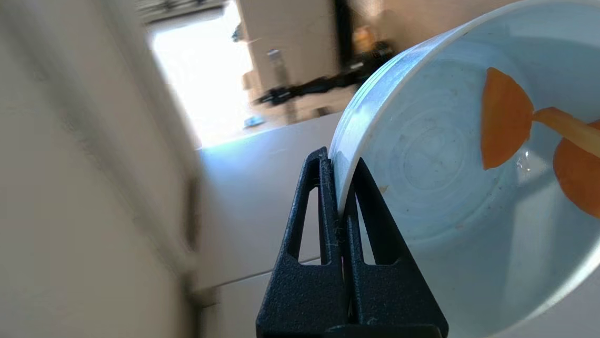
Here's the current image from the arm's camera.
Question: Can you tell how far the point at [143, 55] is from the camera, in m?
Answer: 0.528 meters.

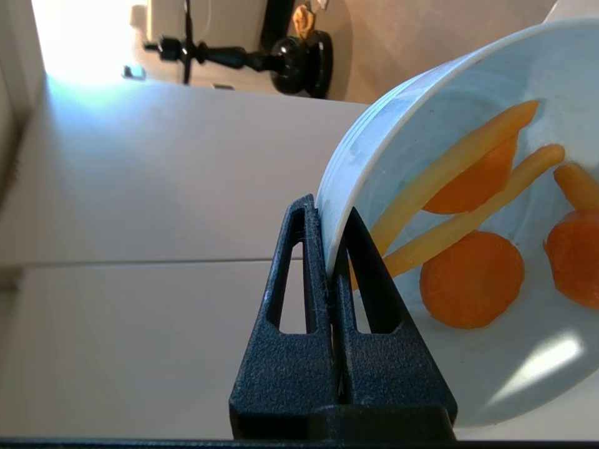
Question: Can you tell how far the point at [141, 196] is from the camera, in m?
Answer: 0.458 meters.

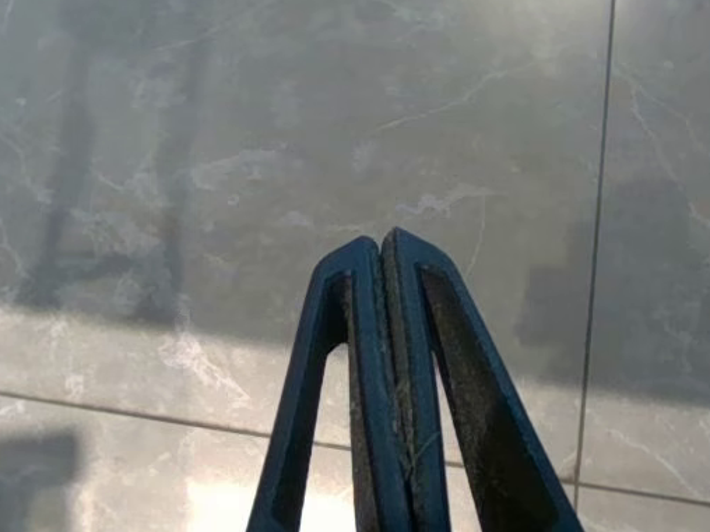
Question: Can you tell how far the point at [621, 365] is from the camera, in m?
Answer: 0.696 meters.

